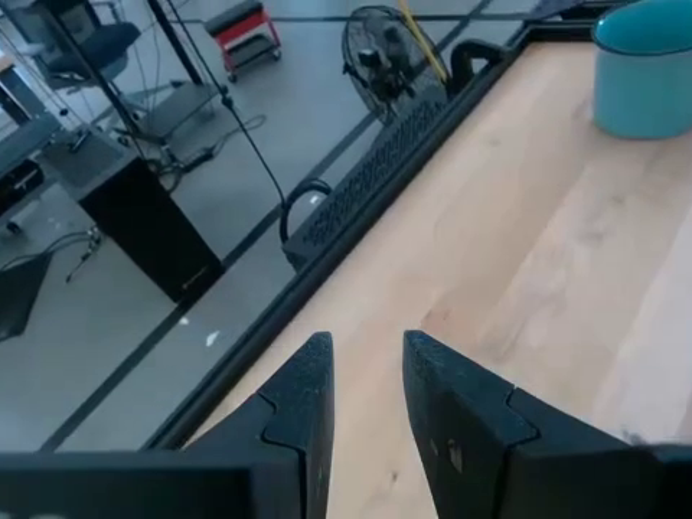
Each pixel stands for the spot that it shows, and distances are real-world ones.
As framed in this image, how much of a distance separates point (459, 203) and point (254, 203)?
188.9 cm

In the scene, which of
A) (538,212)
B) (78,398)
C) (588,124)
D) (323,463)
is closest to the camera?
(323,463)

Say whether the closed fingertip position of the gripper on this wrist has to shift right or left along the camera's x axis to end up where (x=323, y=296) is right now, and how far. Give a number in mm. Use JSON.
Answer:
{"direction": "left", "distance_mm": 27}

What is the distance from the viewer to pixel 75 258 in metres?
2.426

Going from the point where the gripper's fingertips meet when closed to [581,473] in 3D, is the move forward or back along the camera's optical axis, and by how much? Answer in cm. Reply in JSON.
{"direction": "back", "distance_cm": 6.5}

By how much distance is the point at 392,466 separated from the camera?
1.114 feet

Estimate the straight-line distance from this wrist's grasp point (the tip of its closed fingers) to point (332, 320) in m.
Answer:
0.338

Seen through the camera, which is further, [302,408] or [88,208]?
[88,208]

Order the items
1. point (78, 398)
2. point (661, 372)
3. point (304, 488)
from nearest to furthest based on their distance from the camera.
point (304, 488) → point (661, 372) → point (78, 398)

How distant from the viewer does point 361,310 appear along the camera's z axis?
443mm

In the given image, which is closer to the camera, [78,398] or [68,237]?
[78,398]

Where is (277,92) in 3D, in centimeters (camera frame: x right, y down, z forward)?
(-45.1, -108.5, 303.4)

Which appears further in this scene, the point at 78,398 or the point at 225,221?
the point at 225,221

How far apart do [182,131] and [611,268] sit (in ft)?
10.242

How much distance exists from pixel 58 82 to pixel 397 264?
343.6cm

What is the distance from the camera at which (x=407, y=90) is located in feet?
6.184

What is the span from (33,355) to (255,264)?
3.590 ft

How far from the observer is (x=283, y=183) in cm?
232.6

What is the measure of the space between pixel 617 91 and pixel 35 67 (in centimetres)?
361.3

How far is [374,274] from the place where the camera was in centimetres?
46.9

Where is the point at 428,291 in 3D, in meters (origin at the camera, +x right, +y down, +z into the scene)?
(0.075, 0.030, 0.434)

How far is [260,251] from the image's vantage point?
6.578ft

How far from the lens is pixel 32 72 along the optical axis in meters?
2.976

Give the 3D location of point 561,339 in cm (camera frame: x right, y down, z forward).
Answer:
(16.6, 6.2, 36.8)

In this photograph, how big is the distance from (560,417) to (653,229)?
1.369 feet

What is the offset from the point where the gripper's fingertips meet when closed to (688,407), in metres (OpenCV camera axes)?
(0.218, 0.076, 0.202)

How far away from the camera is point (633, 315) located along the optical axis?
1.192 ft
